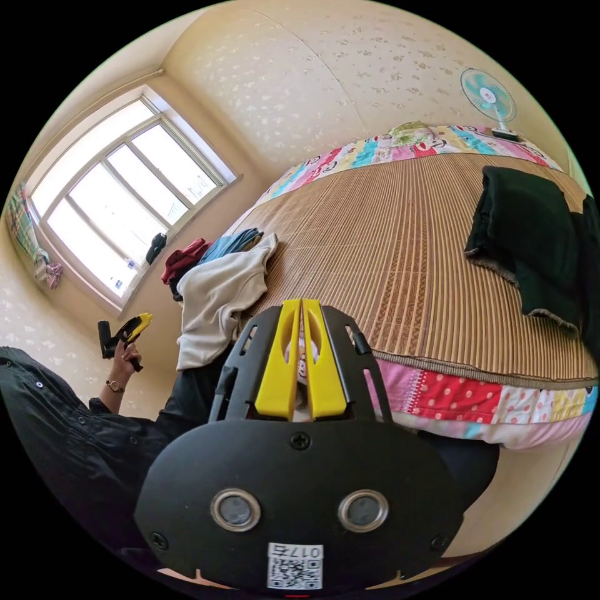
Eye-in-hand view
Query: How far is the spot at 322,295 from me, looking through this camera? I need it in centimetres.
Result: I'd estimate 36.9 cm.
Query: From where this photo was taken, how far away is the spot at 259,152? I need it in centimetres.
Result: It's about 160.0 cm away.
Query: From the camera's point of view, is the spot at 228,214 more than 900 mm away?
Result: Yes.
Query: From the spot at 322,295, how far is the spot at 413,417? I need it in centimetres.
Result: Close to 27.7 cm.
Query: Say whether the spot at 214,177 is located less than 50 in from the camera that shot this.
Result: No.
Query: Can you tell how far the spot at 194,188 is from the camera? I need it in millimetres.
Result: Estimated at 1583 mm.
